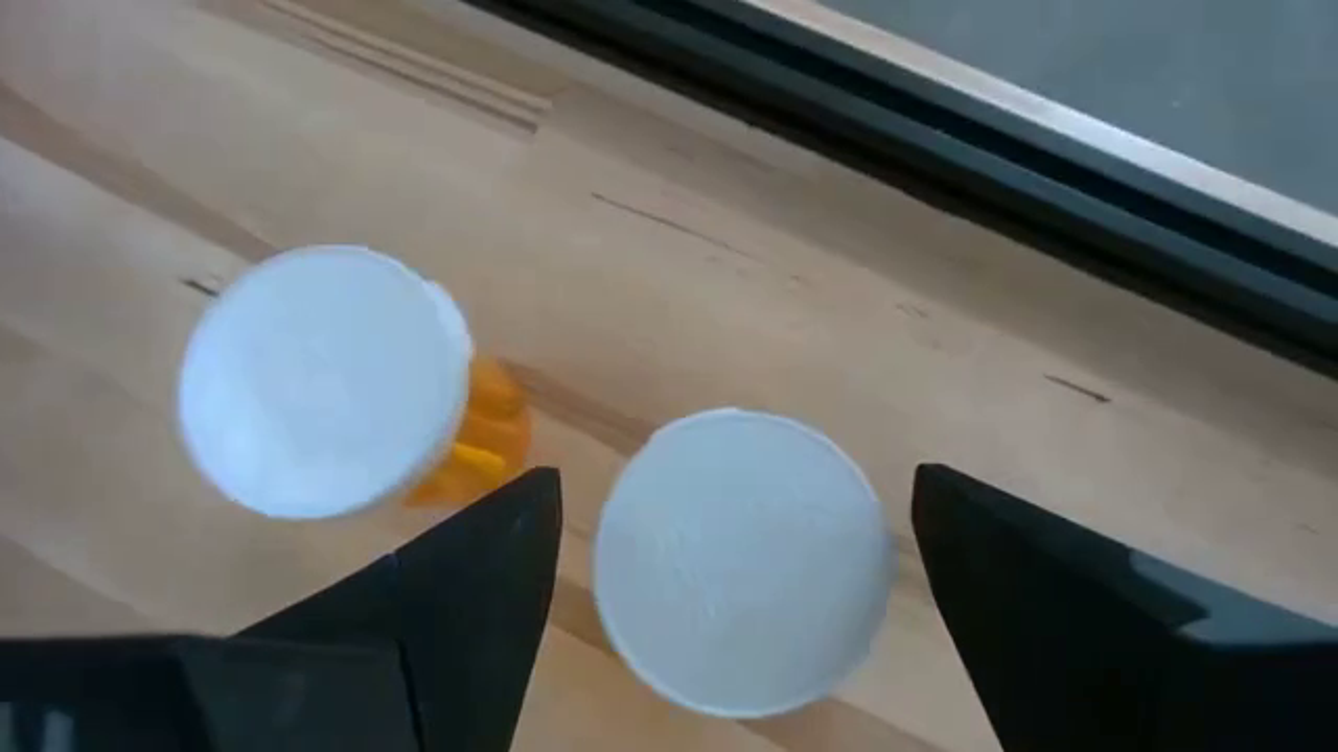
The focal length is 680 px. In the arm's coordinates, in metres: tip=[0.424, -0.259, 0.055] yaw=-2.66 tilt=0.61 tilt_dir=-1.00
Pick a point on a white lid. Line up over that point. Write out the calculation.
White lid: at (323, 395)
Where the gripper would land: (750, 490)
Gap right in the image ≈ -0.066 m
Gap up in the image ≈ 0.013 m
Image right, in the arm's axes = (cos(yaw), sin(yaw)) = (cos(-2.66), sin(-2.66)) = (-0.886, -0.463)
Image up, in the arm's axes = (-sin(yaw), cos(yaw)) = (0.463, -0.886)
Move = gap right × image right + gap up × image up = -0.066 × (-0.886, -0.463) + 0.013 × (0.463, -0.886) = (0.064, 0.019) m
Target = tip + move = (0.424, -0.259) + (0.064, 0.019) = (0.488, -0.240) m
Distance to move = √(0.064² + 0.019²) = 0.067 m
Lined up before moving (within 0.02 m)? 0.067 ≥ 0.02, so no
